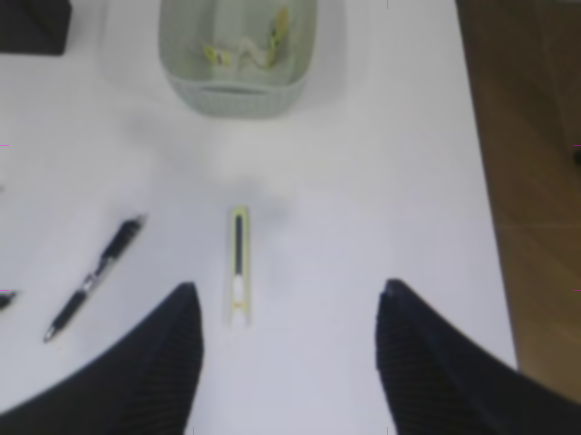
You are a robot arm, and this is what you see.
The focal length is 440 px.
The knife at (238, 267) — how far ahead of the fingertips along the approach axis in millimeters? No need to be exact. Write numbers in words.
two hundred seventy-nine millimetres
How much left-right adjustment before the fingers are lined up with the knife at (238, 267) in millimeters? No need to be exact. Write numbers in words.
forty-five millimetres to the left
